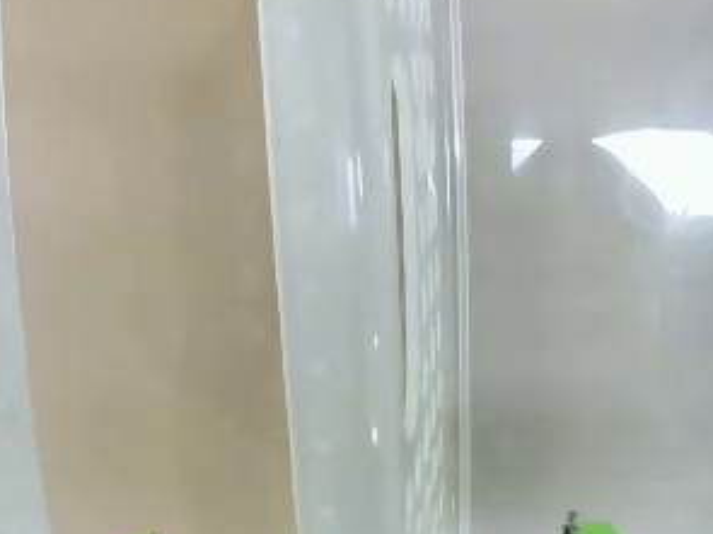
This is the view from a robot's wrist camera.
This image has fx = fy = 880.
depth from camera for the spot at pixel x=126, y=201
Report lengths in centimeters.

Close to 17.9 centimeters.

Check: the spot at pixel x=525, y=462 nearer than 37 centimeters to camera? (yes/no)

Yes.

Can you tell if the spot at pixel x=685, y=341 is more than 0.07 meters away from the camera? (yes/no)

Yes.

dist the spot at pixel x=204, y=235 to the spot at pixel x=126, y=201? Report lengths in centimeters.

That's roughly 1.8 centimeters.

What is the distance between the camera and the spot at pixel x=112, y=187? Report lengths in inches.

About 7.0 inches from the camera.

